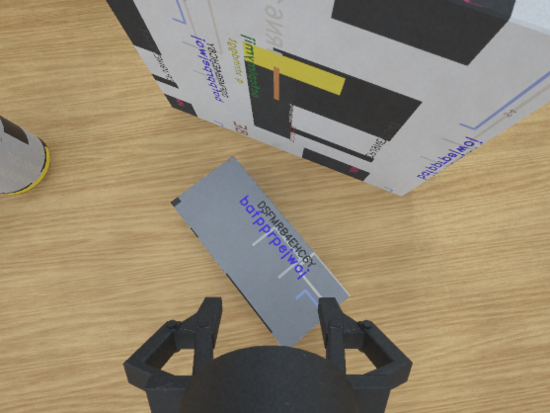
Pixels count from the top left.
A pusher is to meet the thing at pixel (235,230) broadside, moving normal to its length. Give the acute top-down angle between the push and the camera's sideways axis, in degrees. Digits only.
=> 37
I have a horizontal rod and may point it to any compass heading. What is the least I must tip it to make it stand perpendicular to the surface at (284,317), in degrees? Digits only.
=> 90
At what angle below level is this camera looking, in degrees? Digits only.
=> 77
